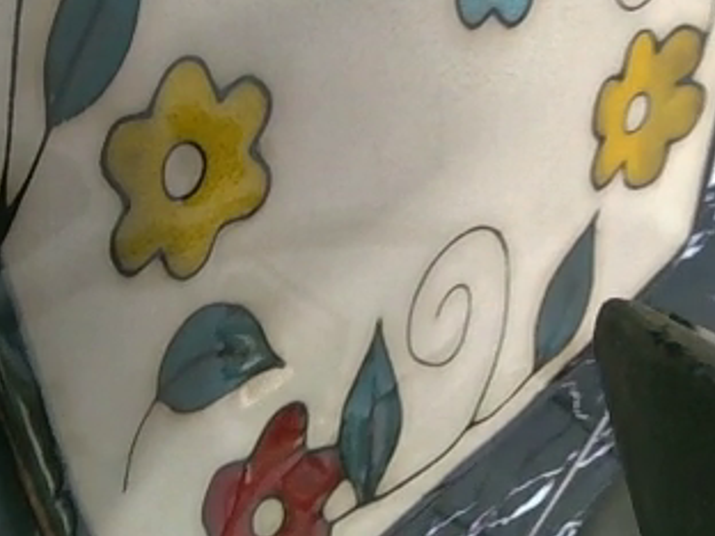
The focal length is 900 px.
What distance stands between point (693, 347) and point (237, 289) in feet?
0.232

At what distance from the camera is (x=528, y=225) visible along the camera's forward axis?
0.211 metres

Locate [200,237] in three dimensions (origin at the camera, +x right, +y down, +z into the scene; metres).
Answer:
(-0.024, -0.005, 0.137)

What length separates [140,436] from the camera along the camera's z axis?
142 mm

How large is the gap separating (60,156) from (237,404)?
60 mm

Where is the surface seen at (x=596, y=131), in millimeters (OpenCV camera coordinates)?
(58, -33, 217)

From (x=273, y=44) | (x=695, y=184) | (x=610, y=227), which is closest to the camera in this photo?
(x=273, y=44)

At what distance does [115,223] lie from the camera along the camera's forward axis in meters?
0.123

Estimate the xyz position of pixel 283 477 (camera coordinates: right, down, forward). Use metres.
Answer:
(-0.014, 0.040, 0.174)

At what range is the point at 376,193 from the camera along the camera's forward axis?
0.165m

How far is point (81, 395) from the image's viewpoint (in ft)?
0.425

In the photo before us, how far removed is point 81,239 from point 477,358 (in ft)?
0.393

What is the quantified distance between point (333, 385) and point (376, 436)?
23mm

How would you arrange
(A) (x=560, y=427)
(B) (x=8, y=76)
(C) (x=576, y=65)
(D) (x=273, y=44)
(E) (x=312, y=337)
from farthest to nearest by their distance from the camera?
(A) (x=560, y=427)
(C) (x=576, y=65)
(E) (x=312, y=337)
(D) (x=273, y=44)
(B) (x=8, y=76)

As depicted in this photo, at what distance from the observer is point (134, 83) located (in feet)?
0.383

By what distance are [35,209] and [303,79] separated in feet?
0.159

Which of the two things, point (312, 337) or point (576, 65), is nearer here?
point (312, 337)

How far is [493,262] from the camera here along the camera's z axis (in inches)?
8.09

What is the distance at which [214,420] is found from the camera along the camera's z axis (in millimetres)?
153

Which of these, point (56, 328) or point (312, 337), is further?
point (312, 337)

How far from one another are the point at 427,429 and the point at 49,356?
10.8 centimetres

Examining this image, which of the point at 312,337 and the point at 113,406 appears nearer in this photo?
the point at 113,406

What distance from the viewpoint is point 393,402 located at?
0.640 feet
